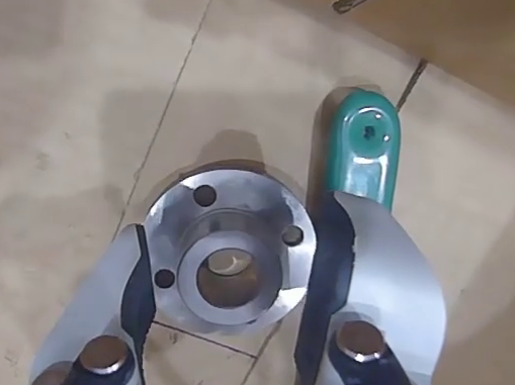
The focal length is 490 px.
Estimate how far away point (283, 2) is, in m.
0.134
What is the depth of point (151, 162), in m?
0.147
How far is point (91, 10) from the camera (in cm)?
13.2
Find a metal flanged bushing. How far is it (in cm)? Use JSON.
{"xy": [231, 238], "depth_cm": 13.6}
